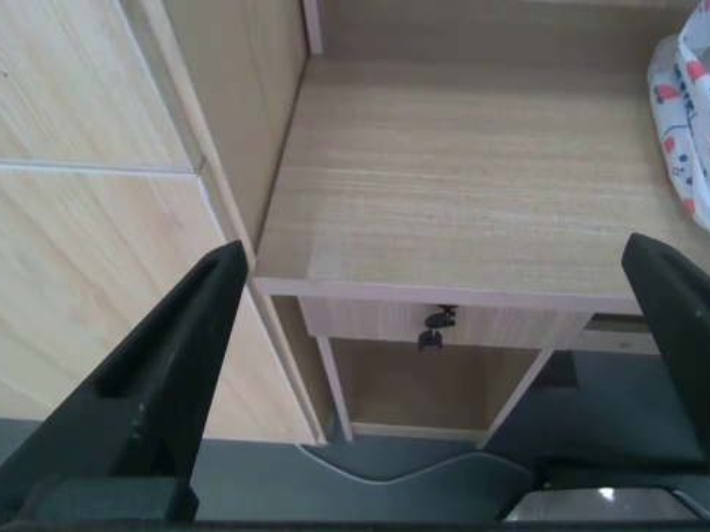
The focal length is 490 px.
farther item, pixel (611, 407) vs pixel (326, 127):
Pixel (611, 407)
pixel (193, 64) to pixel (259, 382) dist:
45.0 cm
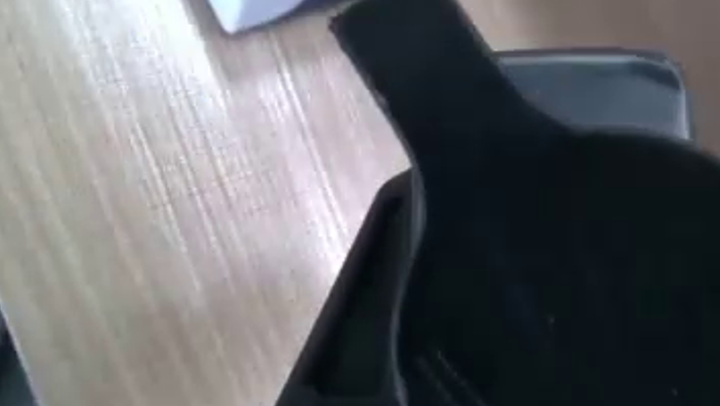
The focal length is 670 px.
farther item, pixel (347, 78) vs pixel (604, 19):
Pixel (604, 19)
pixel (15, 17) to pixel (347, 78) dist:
13.2 cm
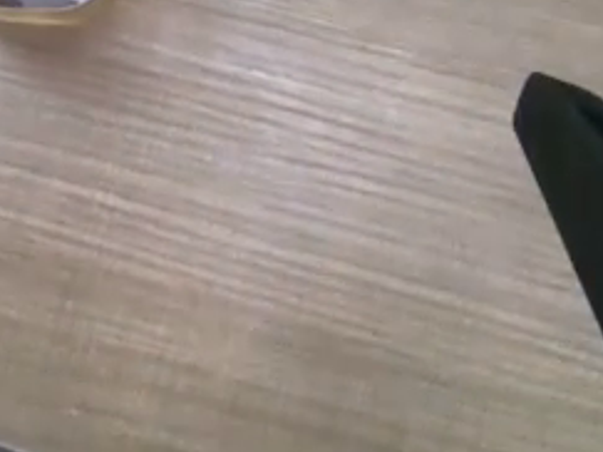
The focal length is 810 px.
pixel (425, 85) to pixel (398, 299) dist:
6.6 cm
